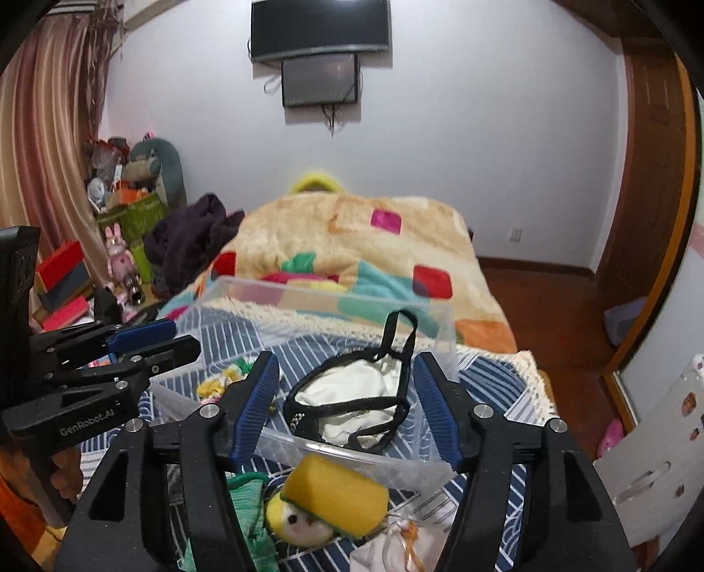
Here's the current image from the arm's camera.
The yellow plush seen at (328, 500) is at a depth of 12.3 centimetres.
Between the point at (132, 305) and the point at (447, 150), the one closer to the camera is the point at (132, 305).
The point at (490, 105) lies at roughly 105.4 centimetres from the camera.
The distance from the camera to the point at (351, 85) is 105.0 centimetres.
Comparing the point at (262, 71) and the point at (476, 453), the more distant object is the point at (262, 71).
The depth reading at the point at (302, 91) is 108.1 centimetres.
